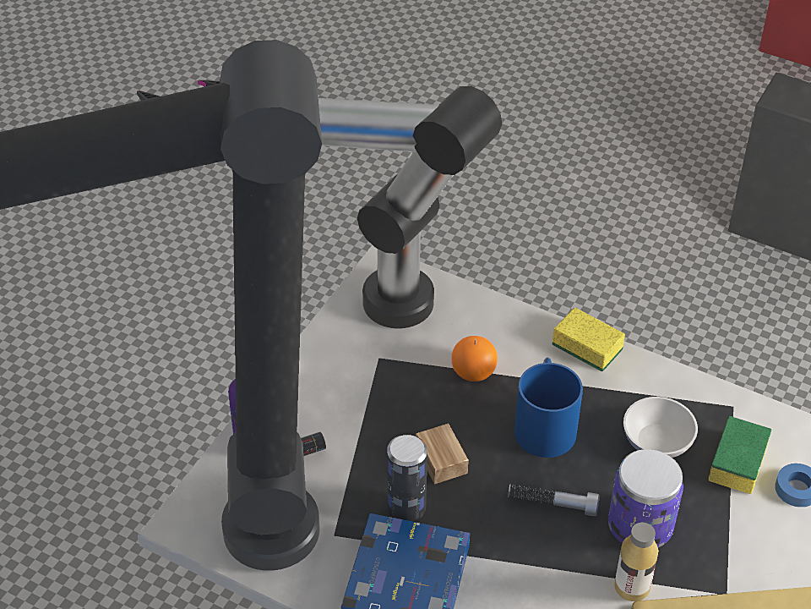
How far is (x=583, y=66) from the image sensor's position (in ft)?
12.455

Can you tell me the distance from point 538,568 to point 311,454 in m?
0.365

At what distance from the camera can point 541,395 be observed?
7.147ft

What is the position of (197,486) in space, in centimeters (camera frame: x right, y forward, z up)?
(-29.0, 210.6, -25.4)

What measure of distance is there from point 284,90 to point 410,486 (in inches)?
27.57

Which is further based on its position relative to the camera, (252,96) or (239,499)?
(239,499)

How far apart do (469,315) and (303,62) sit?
2.833ft

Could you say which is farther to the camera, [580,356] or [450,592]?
[580,356]

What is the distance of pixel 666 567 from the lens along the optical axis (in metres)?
2.018

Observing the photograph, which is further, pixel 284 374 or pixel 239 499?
pixel 239 499

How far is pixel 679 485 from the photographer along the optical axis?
1.969m

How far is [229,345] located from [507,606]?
1305 mm

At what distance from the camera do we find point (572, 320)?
89.78 inches

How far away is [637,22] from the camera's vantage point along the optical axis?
392.5cm

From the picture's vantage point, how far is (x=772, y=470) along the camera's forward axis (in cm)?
213.1

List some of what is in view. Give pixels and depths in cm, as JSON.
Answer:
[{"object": "mug", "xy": [543, 424], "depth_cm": 209.2}, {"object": "block", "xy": [443, 453], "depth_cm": 210.8}]

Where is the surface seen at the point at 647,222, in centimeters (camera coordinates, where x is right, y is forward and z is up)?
(54.6, 340.5, 18.6)

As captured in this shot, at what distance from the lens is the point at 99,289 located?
325.0cm
